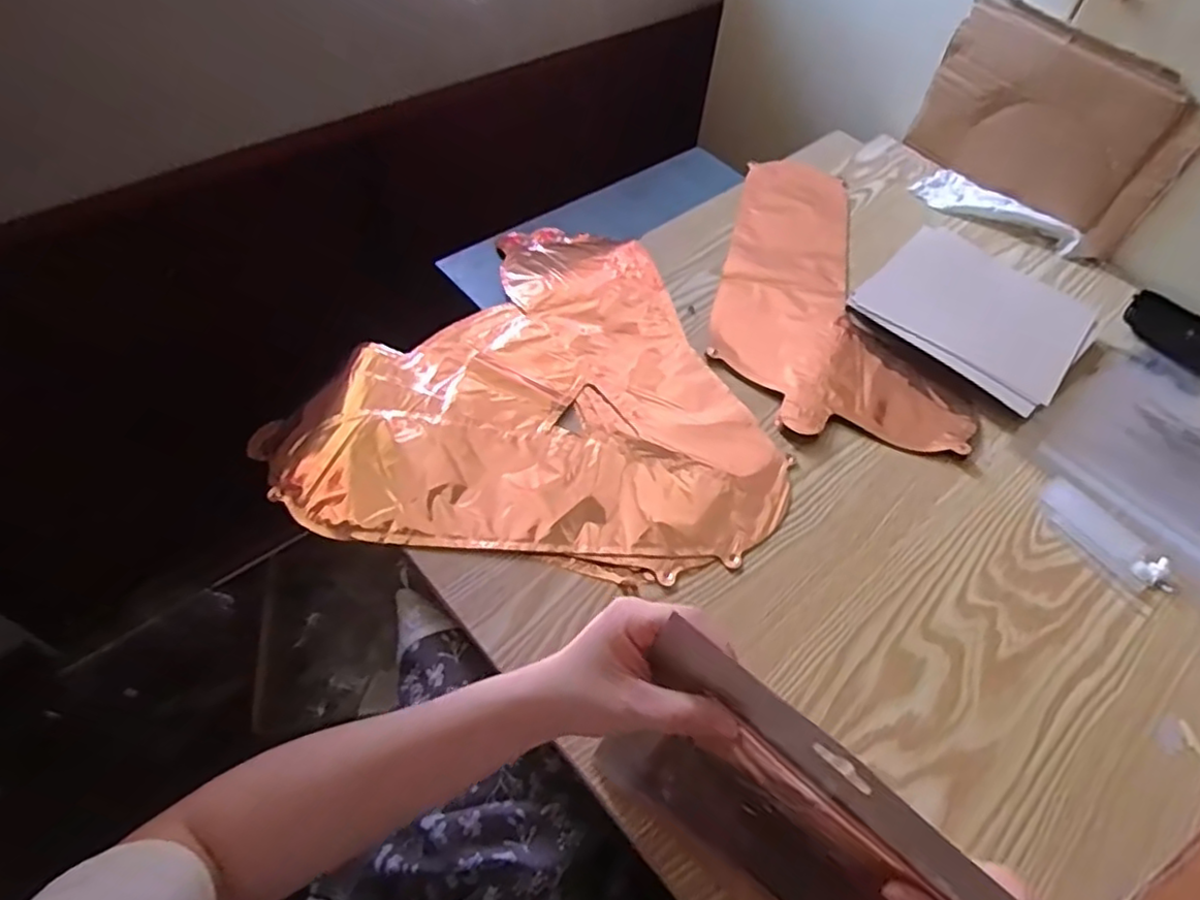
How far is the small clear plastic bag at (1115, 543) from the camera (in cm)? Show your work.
Edges: (1042, 490), (1174, 592)
Physical size ~ 13.3 cm
Size in pixels = sqrt((1174 - 1042)**2 + (592 - 490)**2) = 167 px
Focal length ~ 680 px
Distance from the camera = focal length * physical size / size in pixels = 680 * 13.3 / 167 = 54.2 cm
